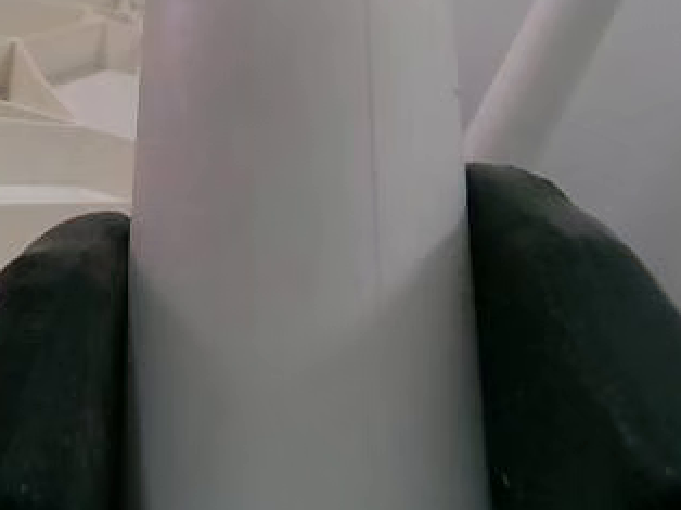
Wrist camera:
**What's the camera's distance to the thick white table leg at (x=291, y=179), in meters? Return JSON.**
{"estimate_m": 0.078}

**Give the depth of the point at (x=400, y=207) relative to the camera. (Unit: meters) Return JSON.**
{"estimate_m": 0.081}

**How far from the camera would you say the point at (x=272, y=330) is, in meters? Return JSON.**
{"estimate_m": 0.076}

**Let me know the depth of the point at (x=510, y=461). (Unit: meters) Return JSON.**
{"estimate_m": 0.078}

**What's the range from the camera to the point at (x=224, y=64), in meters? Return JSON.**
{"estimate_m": 0.081}

